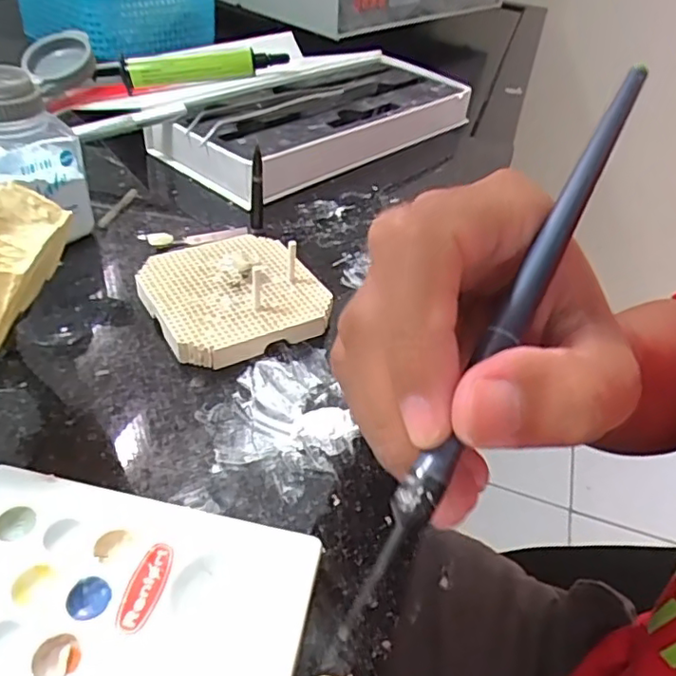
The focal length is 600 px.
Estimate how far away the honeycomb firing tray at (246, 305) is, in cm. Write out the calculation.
Opposite edges: (166, 342), (329, 290)
Real span across the view ≈ 7.0 cm
Span in pixels = sqrt((329 - 166)^2 + (342 - 290)^2) = 171 px
Distance from the camera = focal length * real span / span in pixels = 600 * 7.0 / 171 = 24.6 cm
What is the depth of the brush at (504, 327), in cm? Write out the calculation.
Opposite edges: (646, 76), (337, 639)
Real span across the view ≈ 14.8 cm
Span in pixels = sqrt((646 - 337)^2 + (639 - 76)^2) = 642 px
Distance from the camera = focal length * real span / span in pixels = 600 * 14.8 / 642 = 13.8 cm
